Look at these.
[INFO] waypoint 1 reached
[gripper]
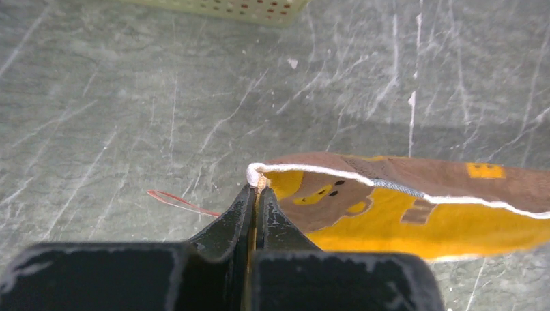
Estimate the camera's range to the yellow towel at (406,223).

0.347 m.

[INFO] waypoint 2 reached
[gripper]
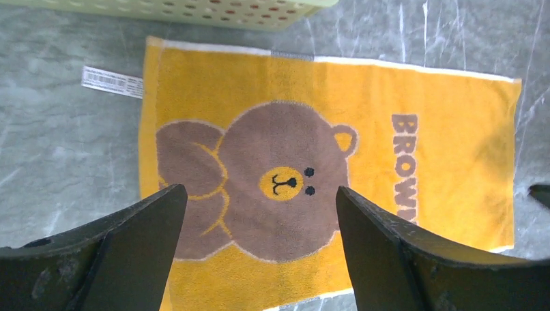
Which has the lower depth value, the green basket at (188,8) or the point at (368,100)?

The green basket at (188,8).

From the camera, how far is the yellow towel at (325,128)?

0.306 m.

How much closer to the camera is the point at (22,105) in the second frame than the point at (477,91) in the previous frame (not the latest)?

0.232 m.

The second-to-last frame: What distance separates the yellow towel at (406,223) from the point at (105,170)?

0.348 m.

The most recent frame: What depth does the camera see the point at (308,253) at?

0.303 m.

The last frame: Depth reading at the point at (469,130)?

0.393 m.

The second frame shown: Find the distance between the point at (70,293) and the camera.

0.065 m.

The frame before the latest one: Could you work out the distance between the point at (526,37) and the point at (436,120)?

0.224 m.

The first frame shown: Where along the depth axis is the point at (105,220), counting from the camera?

0.313 m.

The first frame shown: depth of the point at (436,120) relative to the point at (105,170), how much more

0.102 m.

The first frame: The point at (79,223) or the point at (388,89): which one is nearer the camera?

The point at (79,223).

